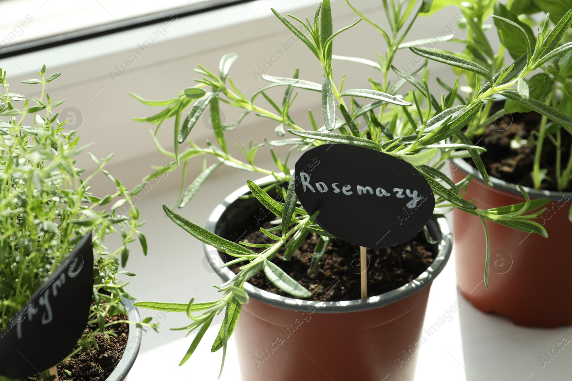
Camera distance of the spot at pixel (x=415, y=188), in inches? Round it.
14 inches
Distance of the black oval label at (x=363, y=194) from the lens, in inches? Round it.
14 inches
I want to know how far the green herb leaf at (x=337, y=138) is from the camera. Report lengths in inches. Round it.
14 inches
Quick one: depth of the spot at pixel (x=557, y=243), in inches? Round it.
18 inches
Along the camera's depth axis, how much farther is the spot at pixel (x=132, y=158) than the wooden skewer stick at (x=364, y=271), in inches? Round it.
7 inches
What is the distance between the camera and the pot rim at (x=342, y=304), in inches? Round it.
15 inches
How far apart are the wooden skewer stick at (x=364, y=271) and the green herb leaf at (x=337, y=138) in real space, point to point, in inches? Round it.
3 inches
